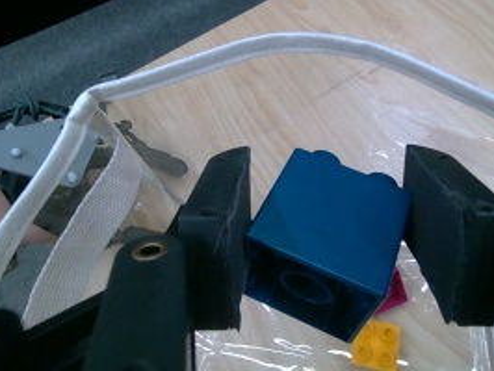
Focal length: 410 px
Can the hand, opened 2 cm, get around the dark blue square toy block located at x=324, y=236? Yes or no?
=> no
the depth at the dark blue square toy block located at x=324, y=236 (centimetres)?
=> 9.0 cm
